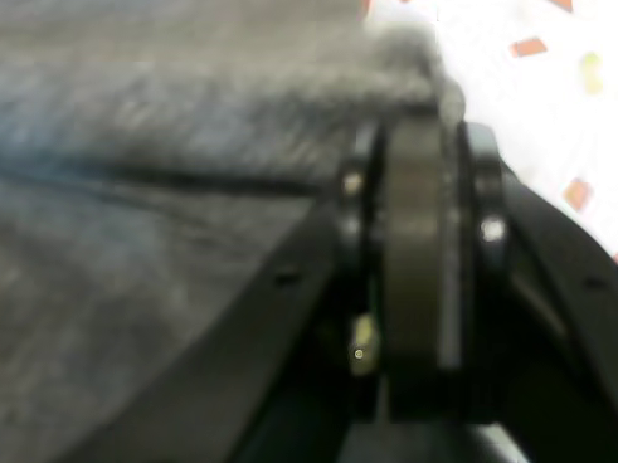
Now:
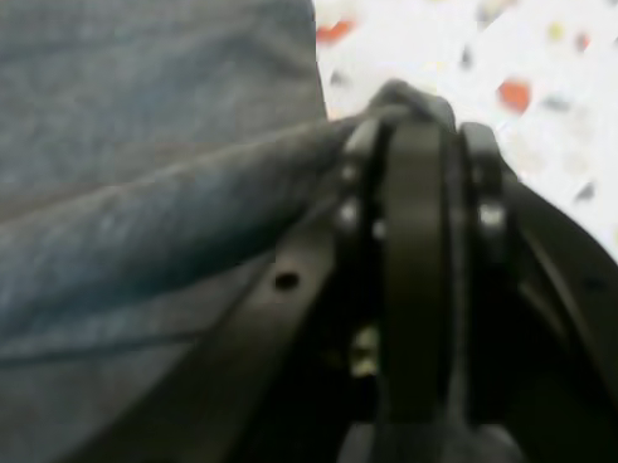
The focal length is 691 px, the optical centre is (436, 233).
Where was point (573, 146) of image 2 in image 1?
out of view
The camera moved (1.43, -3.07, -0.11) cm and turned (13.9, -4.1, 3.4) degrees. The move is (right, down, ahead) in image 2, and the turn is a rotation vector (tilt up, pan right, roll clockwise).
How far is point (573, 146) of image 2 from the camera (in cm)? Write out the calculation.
In image 1: out of view, so can't triangulate
Depth ≈ 22.0 cm
